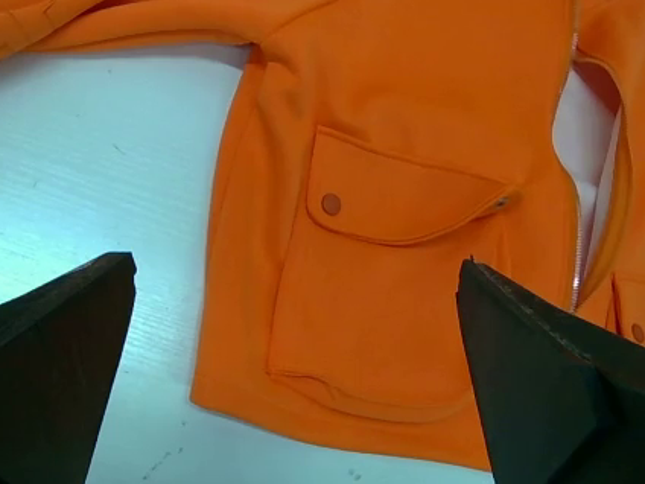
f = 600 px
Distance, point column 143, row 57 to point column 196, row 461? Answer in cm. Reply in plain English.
They're about 26.9 cm apart.
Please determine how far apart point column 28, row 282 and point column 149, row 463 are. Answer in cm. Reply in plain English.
roughly 13.1 cm
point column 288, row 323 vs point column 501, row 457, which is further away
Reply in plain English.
Probably point column 288, row 323.
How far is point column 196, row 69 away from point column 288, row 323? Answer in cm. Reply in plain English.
~19.0 cm
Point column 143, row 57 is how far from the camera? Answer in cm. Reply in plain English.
Roughly 40.7 cm from the viewpoint.
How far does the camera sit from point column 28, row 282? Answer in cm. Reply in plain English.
35.9 cm or so.
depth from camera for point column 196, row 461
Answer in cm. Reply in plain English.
Around 37.2 cm.
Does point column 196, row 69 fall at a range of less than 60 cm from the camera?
yep
